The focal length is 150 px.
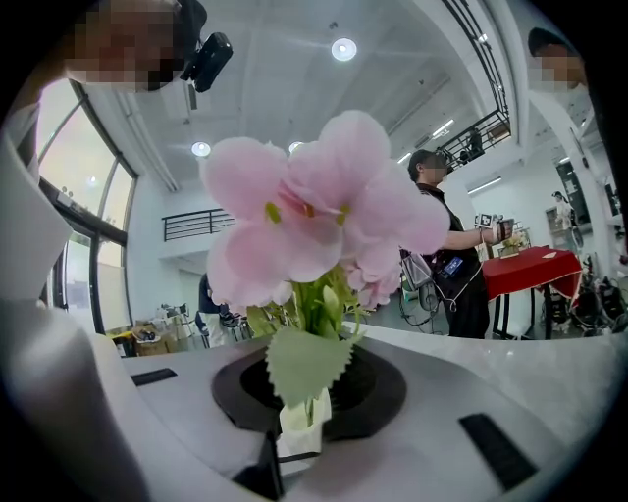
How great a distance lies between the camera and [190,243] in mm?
3397

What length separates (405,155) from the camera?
5.474 meters

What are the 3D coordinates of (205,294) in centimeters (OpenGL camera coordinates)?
(-136.5, -47.7, -158.8)

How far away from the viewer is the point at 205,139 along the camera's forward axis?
3291 millimetres

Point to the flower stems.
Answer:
(313, 311)

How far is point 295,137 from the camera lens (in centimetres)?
434.2

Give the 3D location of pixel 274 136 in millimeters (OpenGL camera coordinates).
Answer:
(-1348, 4044, -4094)

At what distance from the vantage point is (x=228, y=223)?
4.005 meters

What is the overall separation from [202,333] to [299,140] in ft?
20.327

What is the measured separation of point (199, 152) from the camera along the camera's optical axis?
9.426 ft

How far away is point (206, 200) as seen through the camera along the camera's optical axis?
388.5 cm

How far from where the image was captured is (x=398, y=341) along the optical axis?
470 mm
